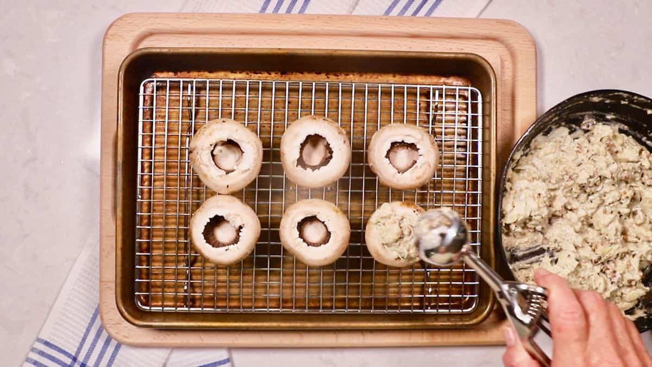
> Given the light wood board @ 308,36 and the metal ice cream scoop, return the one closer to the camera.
metal ice cream scoop
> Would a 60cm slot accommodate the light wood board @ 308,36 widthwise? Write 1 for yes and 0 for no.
1
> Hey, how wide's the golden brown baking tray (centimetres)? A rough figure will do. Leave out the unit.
34
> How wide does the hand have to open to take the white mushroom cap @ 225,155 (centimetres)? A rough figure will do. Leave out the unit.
6
